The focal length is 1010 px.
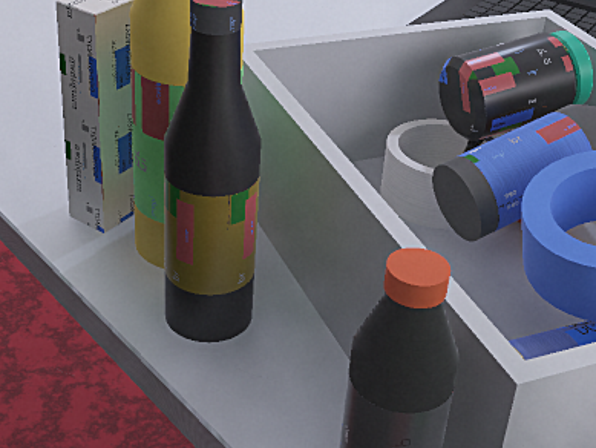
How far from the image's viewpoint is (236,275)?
0.65 metres

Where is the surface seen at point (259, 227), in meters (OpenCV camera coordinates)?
(-0.030, 0.003, 0.787)

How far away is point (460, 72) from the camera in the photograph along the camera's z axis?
0.77 metres

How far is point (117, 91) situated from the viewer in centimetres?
71.6

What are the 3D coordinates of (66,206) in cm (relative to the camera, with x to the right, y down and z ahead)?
(-18.3, -1.4, 79.4)

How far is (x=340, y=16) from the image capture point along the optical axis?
1156mm

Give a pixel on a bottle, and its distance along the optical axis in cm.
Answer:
(521, 155), 69.5 cm

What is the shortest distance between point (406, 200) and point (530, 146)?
12.8 cm

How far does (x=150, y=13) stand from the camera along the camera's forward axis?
2.078 ft

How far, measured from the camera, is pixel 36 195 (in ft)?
2.64

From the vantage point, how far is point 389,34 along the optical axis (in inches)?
32.21

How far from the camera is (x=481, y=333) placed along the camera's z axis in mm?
510
